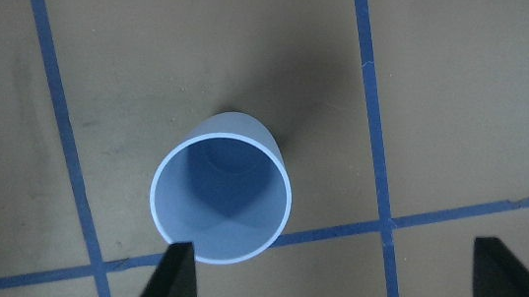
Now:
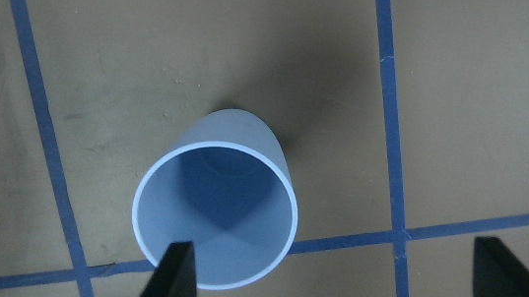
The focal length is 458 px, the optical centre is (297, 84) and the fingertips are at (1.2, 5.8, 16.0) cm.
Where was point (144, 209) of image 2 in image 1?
[159, 197]
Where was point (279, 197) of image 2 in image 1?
[275, 188]
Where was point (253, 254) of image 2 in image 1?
[253, 234]
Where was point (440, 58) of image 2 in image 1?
[415, 62]
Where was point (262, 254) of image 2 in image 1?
[262, 233]
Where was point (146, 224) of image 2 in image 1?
[161, 210]
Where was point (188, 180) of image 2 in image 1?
[195, 174]
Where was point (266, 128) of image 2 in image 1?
[263, 127]
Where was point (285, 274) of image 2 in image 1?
[283, 262]
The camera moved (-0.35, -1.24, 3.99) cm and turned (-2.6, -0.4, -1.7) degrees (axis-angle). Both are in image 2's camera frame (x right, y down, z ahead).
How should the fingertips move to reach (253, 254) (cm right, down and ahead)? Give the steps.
Same point in image 1: (253, 234)
Lens distortion: small
With the camera's turn undone = (253, 234) rotated by (2.6, 0.4, 1.7) degrees = (253, 210)
Parallax in y = 210 - 254 = -44 px
Pixels from centre = 210 - 84 = 126 px
Depth = (focal length * move down - pixels from centre * move ahead) / parallax = (458 * (-1.24) - 126 * 3.99) / (-44) = (-567.92 - 502.74) / (-44) = -1070.66 / (-44) = 24.3 cm
Right of the camera = (x - centre x) * depth / focal length = (253 - 297) * 24.3 / 458 = -2.3 cm
Down from the camera = (y - centre y) * depth / focal length = (254 - 84) * 24.3 / 458 = 9.0 cm
Offset = (right, down, depth) - fingertips = (-2.3, 9.0, 24.3) - (1.2, 5.8, 16.0) = (-3.5, 3.2, 8.3) cm
If I closed now, would that point be between the fingertips? no
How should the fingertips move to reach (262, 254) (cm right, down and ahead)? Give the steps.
Same point in image 1: (262, 233)
Lens distortion: small
With the camera's turn undone = (262, 233) rotated by (2.6, 0.4, 1.7) degrees = (262, 209)
Parallax in y = 209 - 254 = -45 px
Pixels from centre = 209 - 84 = 125 px
Depth = (focal length * move down - pixels from centre * move ahead) / parallax = (458 * (-1.24) - 125 * 3.99) / (-45) = (-567.92 - 498.75) / (-45) = -1066.67 / (-45) = 23.7 cm
Right of the camera = (x - centre x) * depth / focal length = (262 - 297) * 23.7 / 458 = -1.8 cm
Down from the camera = (y - centre y) * depth / focal length = (254 - 84) * 23.7 / 458 = 8.8 cm
Offset = (right, down, depth) - fingertips = (-1.8, 8.8, 23.7) - (1.2, 5.8, 16.0) = (-3.0, 3.0, 7.7) cm
If I closed now, would that point be between the fingertips? no
